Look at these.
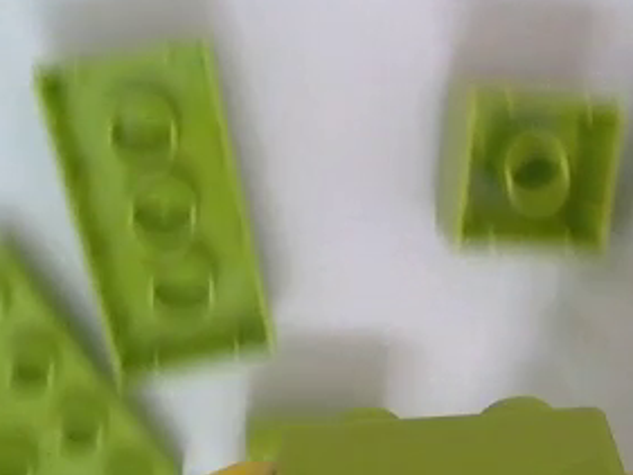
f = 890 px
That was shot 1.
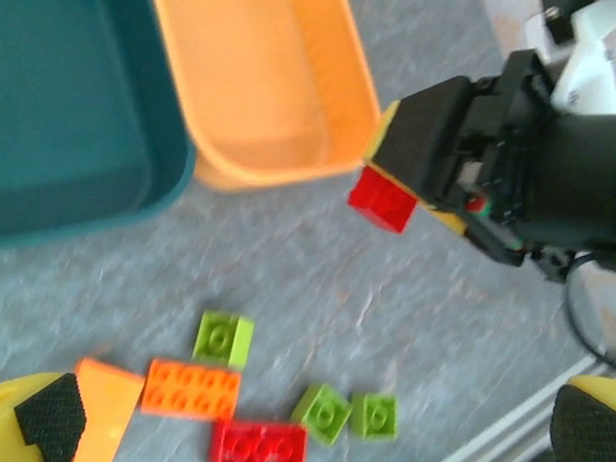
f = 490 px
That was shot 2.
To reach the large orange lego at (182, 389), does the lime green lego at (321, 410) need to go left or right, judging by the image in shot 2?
Left
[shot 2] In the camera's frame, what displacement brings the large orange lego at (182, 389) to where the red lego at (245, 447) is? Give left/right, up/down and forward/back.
42 millimeters right, 40 millimeters down, 1 millimeter forward
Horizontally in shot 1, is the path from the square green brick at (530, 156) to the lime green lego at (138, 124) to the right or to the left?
Left
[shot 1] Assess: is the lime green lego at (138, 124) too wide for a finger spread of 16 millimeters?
Yes
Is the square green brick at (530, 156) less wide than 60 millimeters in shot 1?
Yes
